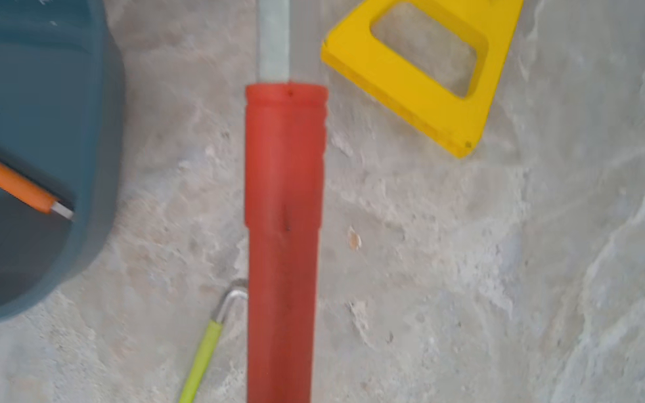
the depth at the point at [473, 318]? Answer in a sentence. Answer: The range from the camera to the point at [473, 318] is 0.251 meters.
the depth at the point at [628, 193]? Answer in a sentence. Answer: The range from the camera to the point at [628, 193] is 0.262 meters.
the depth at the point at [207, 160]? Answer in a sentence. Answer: The range from the camera to the point at [207, 160] is 0.240 meters.
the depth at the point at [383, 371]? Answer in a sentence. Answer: The range from the camera to the point at [383, 371] is 0.245 meters.
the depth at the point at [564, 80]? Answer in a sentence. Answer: The range from the camera to the point at [564, 80] is 0.264 meters.
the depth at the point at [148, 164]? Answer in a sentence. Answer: The range from the camera to the point at [148, 164] is 0.236 meters.
